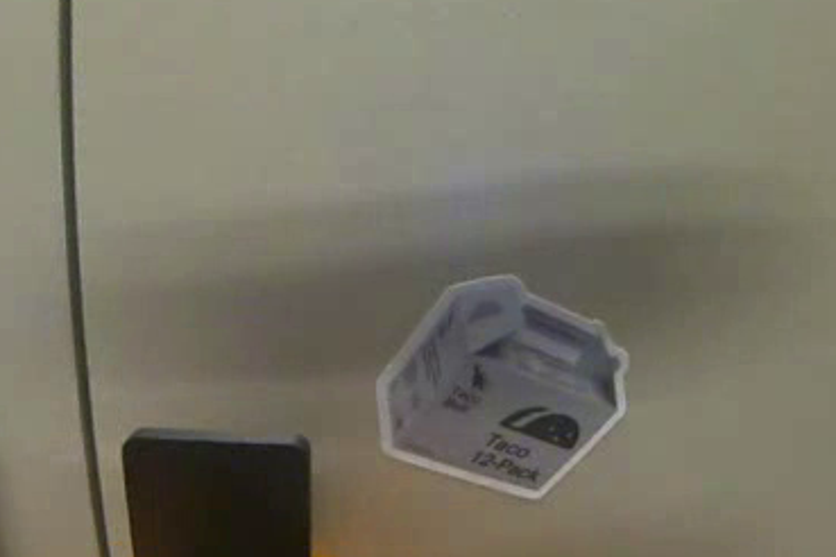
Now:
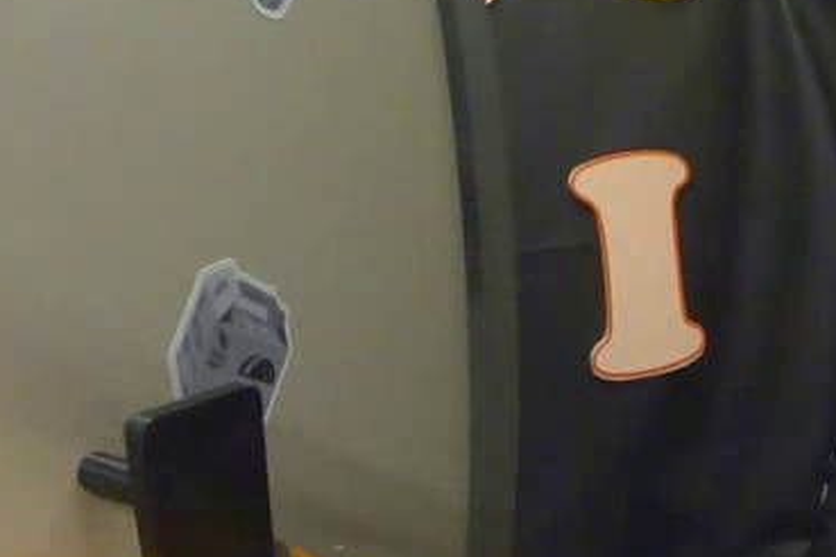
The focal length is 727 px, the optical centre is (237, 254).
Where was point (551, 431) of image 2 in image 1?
hidden
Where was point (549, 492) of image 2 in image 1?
hidden
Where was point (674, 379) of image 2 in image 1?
out of view
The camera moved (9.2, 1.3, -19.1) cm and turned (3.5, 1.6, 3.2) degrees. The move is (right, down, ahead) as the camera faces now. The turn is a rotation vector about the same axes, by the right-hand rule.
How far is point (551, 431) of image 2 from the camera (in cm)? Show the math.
In image 1: hidden, so can't triangulate
Estimated depth ≈ 81.8 cm
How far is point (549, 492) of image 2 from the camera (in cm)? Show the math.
In image 1: hidden, so can't triangulate
Estimated depth ≈ 82.4 cm
